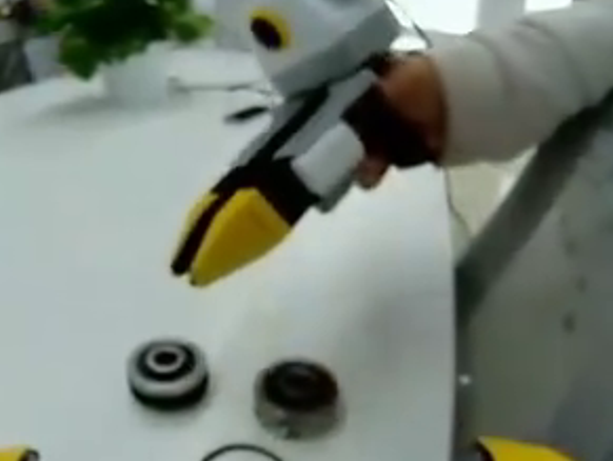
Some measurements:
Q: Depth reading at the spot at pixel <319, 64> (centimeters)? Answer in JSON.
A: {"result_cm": 22.9}
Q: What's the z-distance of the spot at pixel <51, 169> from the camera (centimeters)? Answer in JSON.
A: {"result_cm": 50.5}
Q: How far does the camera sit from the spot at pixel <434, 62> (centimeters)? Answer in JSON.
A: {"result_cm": 25.2}
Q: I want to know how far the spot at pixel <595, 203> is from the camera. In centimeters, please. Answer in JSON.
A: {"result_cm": 25.7}
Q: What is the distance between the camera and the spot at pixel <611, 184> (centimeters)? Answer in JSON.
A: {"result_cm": 24.6}
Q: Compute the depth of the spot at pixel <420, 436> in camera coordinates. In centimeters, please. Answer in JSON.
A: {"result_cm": 20.8}
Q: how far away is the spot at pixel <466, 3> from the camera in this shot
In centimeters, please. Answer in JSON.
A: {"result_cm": 457.4}
